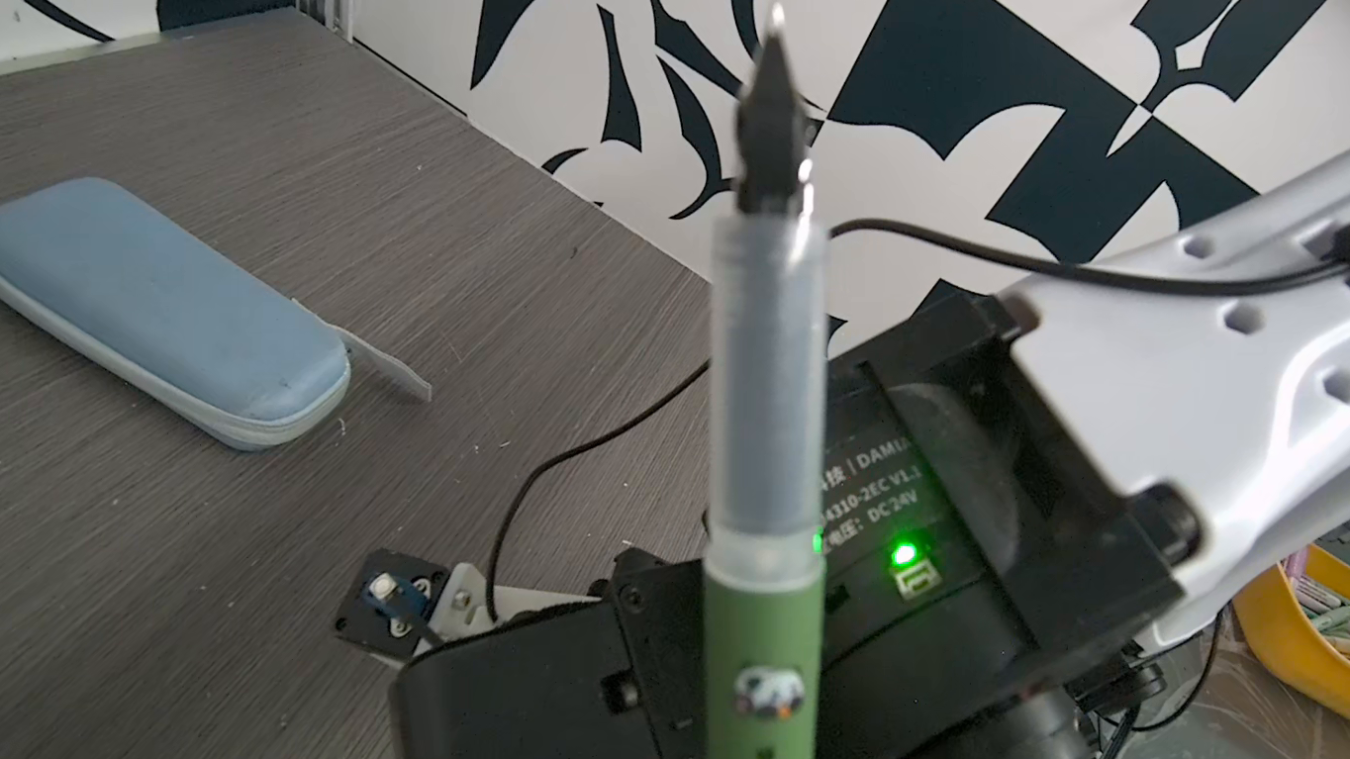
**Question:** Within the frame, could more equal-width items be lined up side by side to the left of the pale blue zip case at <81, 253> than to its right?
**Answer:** no

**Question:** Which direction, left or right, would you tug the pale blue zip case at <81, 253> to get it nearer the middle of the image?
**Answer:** right

